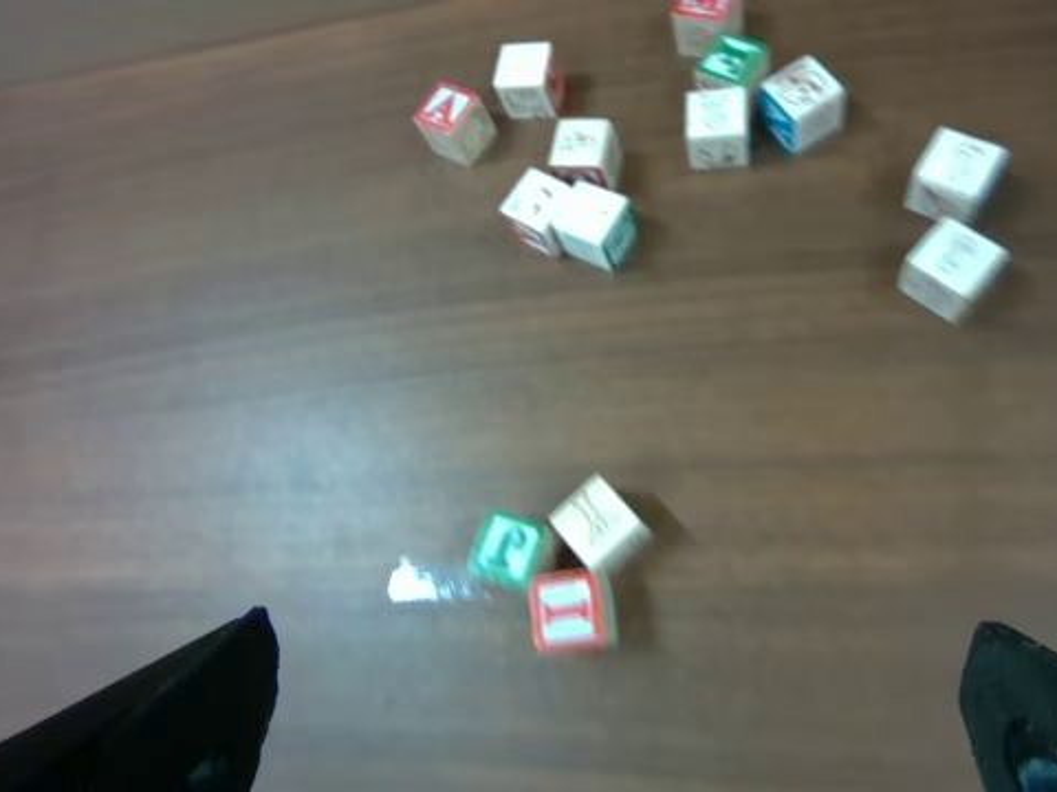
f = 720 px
how wide would u say the red-faced cube at (456, 128) is
Give it in millimetres. Digits only.

44

width check, the green-faced cube at (516, 548) vs 50 millimetres: is it wider
Yes or no?

no

i wonder if the plain cube at (956, 262) is wider than 10 millimetres
Yes or no?

yes

Which one is closer to the lens, the red-faced cube at (456, 128) or the plain cube at (956, 262), in this image?

plain cube

